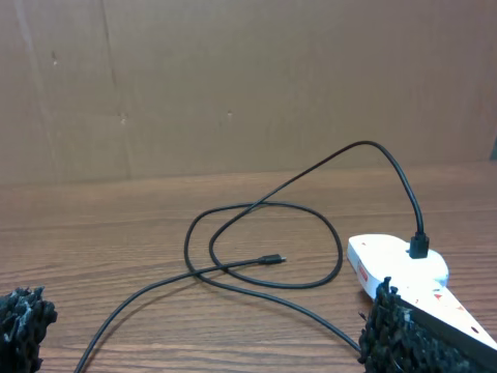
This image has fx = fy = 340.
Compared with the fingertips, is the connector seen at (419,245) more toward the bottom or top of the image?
The connector seen at (419,245) is closer to the top edge than the fingertips.
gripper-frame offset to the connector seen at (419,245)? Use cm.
Move 18.3 centimetres to the right, 9.6 centimetres down and 17.2 centimetres forward.
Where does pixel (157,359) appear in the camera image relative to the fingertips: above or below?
In the camera image, pixel (157,359) is below the fingertips.
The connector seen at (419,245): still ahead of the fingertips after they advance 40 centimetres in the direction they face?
No
